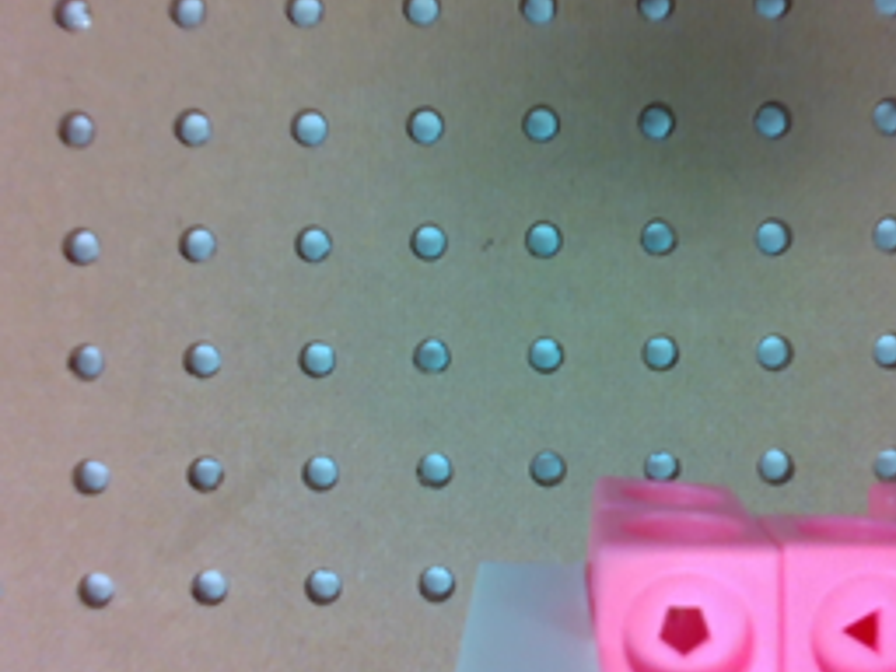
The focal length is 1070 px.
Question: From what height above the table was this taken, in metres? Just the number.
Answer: 0.230

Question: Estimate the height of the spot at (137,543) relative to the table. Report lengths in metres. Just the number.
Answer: 0.000

